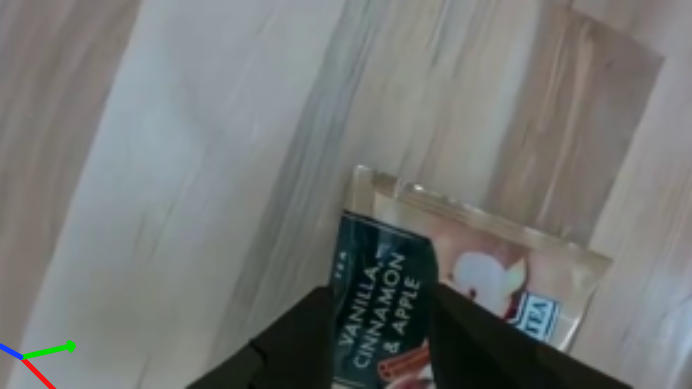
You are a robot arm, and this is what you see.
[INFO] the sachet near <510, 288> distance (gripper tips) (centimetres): 3.9
